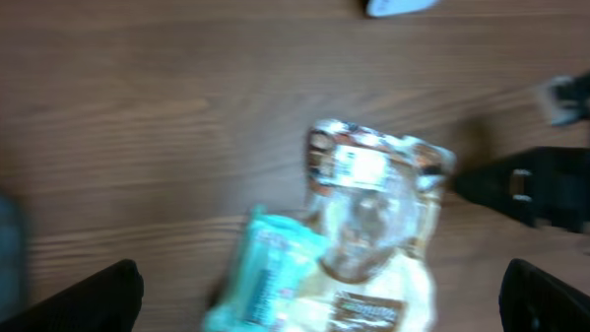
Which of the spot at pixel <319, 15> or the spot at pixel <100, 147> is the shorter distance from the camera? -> The spot at pixel <100, 147>.
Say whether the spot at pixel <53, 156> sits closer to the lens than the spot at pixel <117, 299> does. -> No.
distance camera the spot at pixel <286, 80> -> Approx. 0.348 m.
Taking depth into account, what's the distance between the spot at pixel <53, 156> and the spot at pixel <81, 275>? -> Approx. 0.115 m.
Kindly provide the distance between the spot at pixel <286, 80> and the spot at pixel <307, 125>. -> Approx. 0.055 m.
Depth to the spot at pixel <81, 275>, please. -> Approx. 0.294 m.
